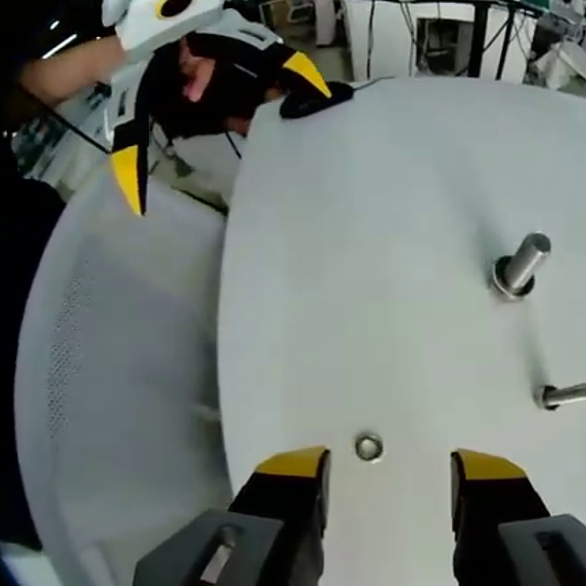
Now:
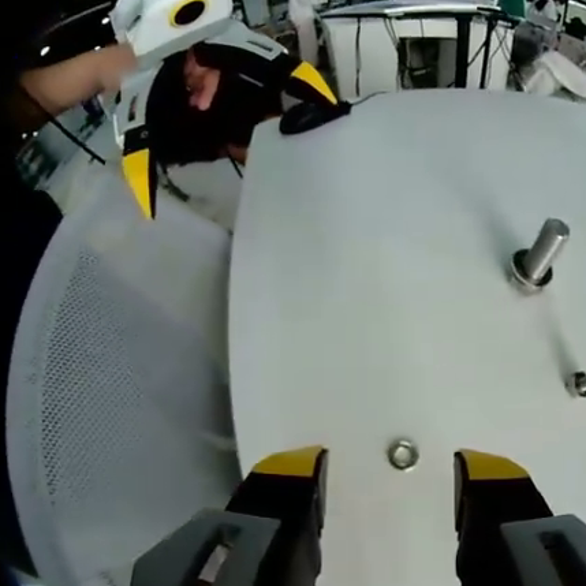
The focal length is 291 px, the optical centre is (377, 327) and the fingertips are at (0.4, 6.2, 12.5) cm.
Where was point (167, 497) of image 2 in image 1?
[159, 472]
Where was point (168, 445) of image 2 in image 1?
[162, 419]
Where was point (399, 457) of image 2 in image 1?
[365, 450]
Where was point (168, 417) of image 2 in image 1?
[162, 392]
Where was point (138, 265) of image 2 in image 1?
[137, 249]
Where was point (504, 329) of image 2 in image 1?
[479, 336]
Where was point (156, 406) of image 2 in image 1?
[151, 381]
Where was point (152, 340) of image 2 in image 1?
[148, 320]
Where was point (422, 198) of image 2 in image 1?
[413, 197]
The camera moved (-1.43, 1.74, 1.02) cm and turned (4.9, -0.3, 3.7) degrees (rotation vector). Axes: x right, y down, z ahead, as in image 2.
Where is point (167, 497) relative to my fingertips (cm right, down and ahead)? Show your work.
Same point in image 1: (159, 472)
Lens distortion: large, but it has little effect on this depth
Corrected for the turn = (159, 472) rotated by (-4.9, 0.3, -3.7) degrees = (162, 519)
Parallax in y = 519 − 497 = 22 px
Pixels from centre = 519 − 327 = 192 px
Depth = (focal length × move down − pixels from centre × move ahead) / parallax = (291 × 1.74 − 192 × 1.02) / 22 = (506.34 − 195.84) / 22 = 310.5 / 22 = 14.1 cm
Right of the camera ≈ -15.3 cm
Down from the camera ≈ 12.4 cm
From the fingertips = (right, down, depth) − fingertips = (-15.3, 12.4, 14.1) − (0.4, 6.2, 12.5) = (-15.7, 6.2, 1.6) cm
Would the fingertips close on that exact spot? no
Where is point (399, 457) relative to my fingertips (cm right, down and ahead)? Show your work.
Same point in image 1: (365, 450)
Lens distortion: small
Corrected for the turn = (365, 450) rotated by (-4.9, 0.3, -3.7) degrees = (375, 481)
Parallax in x = 375 − 399 = -24 px
Pixels from centre = 375 − 377 = -2 px
Depth = (focal length × move right − pixels from centre × move ahead) / parallax = (291 × (-1.43) − (-2) × 1.02) / (-24) = (-416.13 − (-2.04)) / (-24) = -414.09 / (-24) = 17.3 cm
Right of the camera ≈ 1.4 cm
Down from the camera ≈ 8.4 cm
From the fingertips = (right, down, depth) − fingertips = (1.4, 8.4, 17.3) − (0.4, 6.2, 12.5) = (1.0, 2.2, 4.8) cm
Would the fingertips close on that exact spot? no
